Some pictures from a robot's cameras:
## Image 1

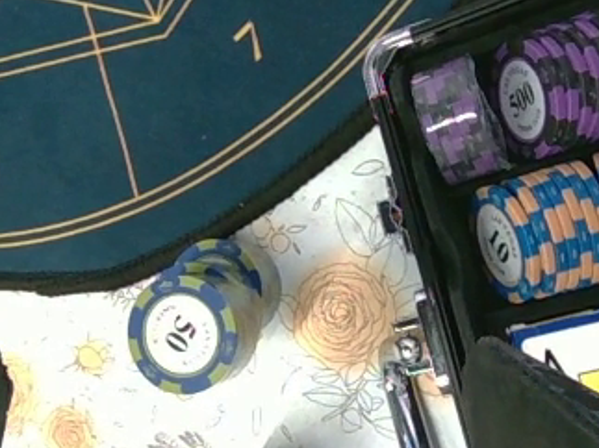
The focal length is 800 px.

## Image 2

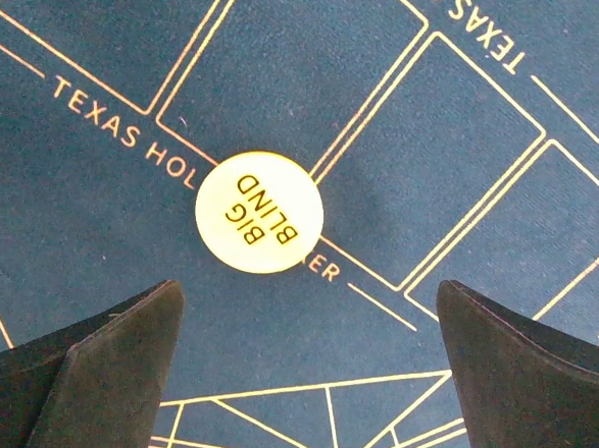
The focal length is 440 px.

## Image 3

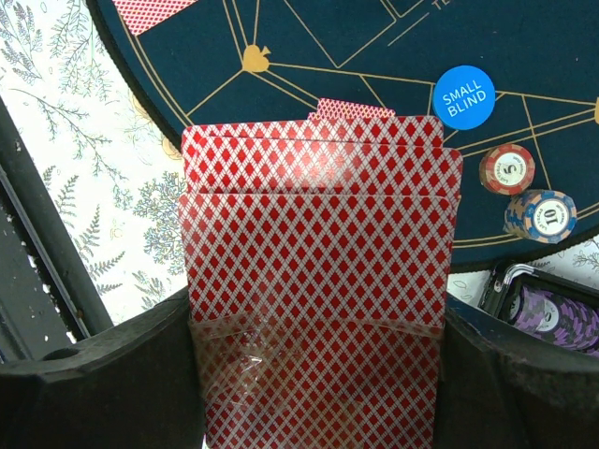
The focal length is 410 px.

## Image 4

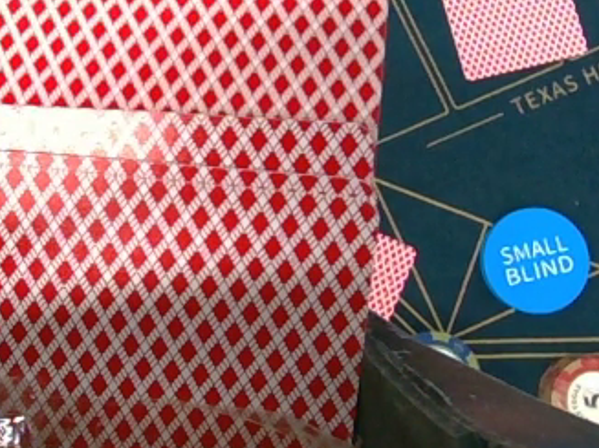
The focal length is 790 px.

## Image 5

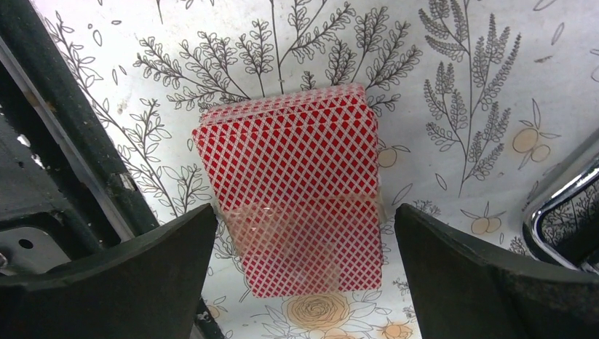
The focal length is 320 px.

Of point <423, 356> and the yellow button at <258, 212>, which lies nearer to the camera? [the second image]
The yellow button at <258, 212>, it seems.
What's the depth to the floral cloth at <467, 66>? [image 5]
11.9 cm, roughly.
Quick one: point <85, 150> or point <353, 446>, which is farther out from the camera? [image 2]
Farther: point <353, 446>
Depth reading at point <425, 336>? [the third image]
Its depth is about 9.7 cm.
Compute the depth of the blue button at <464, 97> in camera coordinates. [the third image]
Close to 31.8 cm.
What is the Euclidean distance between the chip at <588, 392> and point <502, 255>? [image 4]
Approximately 7.1 cm.
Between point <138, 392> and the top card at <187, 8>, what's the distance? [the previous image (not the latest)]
Around 5.5 cm, point to point.
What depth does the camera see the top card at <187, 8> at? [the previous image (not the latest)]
That's 11.3 cm.
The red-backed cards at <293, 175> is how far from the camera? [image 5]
Approximately 12.1 cm.
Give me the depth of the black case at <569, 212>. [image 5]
The black case at <569, 212> sits about 15.0 cm away.
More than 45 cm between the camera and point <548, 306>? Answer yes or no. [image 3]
No
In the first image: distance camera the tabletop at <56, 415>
About 35.9 cm from the camera.
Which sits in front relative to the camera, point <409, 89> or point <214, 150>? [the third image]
Going with point <214, 150>.
